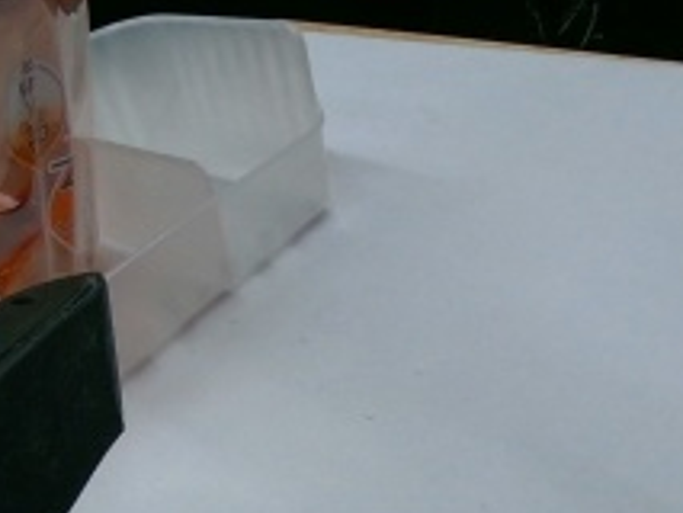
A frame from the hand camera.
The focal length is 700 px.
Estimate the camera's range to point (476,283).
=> Approx. 29.6 cm
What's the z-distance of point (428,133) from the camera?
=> Approx. 42.1 cm
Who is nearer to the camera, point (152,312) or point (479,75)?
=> Point (152,312)
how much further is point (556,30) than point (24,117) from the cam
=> Approx. 165.7 cm
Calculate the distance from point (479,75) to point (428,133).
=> Approx. 9.1 cm
